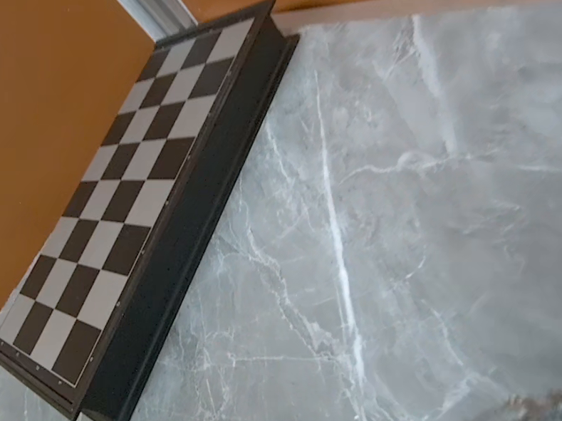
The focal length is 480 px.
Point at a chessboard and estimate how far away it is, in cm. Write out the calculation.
Position in the image: (84, 325)
Edge pixels: (49, 403), (233, 13)
Size in pixels = sqrt((233 - 49)^2 + (403 - 13)^2) = 431 px
Actual size ≈ 31.0 cm
Distance = focal length * actual size / size in pixels = 480 * 31.0 / 431 = 34.5 cm
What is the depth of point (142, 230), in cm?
32.9
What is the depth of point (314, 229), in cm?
28.4
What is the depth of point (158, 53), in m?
0.461
